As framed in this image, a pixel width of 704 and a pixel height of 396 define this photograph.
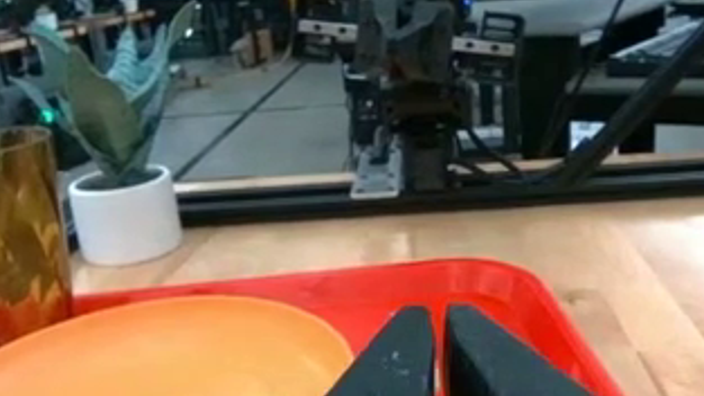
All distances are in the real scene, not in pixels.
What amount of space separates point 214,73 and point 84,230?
5063 millimetres

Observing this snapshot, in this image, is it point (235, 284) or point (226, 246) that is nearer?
point (235, 284)

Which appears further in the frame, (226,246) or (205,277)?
(226,246)

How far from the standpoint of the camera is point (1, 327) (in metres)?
0.492

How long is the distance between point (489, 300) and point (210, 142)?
11.756 ft

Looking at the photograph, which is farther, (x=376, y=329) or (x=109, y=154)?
(x=109, y=154)

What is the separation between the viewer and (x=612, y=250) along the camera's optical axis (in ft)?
2.037

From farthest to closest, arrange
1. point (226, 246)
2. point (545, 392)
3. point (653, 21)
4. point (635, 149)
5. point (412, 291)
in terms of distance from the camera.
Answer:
1. point (653, 21)
2. point (635, 149)
3. point (226, 246)
4. point (412, 291)
5. point (545, 392)

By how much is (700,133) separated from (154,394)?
0.838 metres

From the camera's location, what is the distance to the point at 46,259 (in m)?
0.500

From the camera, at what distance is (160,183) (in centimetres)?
72.1

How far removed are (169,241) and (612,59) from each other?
69.2 cm

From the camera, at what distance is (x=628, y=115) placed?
0.758 m

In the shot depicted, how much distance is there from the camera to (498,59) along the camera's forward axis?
0.585 m

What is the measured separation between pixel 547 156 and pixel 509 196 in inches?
13.05

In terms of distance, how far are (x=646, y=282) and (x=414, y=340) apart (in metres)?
0.516

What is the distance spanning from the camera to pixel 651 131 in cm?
97.3

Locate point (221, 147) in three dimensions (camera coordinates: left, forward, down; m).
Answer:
(0.695, 3.938, -0.267)

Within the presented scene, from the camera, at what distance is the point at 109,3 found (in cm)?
524.2

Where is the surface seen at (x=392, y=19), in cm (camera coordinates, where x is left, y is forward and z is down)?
(-3.1, 56.3, -13.7)

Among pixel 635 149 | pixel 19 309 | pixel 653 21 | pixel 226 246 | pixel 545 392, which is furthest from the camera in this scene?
pixel 653 21

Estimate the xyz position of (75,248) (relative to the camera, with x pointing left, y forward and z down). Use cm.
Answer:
(28.4, 75.6, 5.3)

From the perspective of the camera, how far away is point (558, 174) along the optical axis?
0.762m
